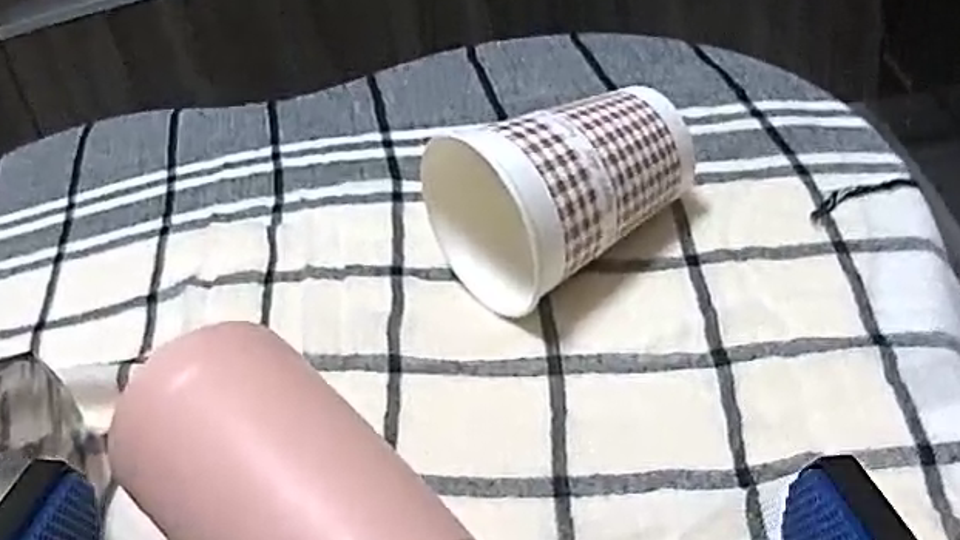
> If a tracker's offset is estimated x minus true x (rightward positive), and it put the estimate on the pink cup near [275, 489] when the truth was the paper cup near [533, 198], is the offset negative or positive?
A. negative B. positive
A.
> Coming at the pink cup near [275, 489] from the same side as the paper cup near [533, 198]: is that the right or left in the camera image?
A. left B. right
B.
